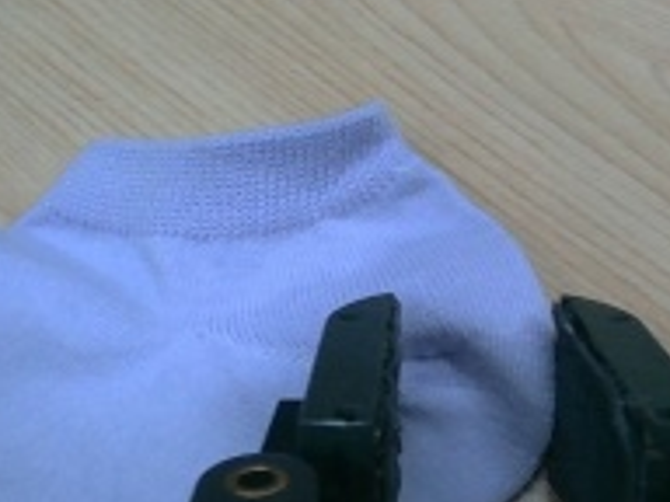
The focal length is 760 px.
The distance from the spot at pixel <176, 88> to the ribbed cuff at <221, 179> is 4 cm.
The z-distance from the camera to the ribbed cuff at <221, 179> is 12 cm.
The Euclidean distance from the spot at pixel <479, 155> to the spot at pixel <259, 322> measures 6 cm.
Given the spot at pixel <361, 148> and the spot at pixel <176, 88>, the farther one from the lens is the spot at pixel <176, 88>.
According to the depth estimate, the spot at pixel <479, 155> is 14 cm from the camera.
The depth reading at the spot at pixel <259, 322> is 10 cm.
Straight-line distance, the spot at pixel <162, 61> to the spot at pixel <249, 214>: 6 cm.
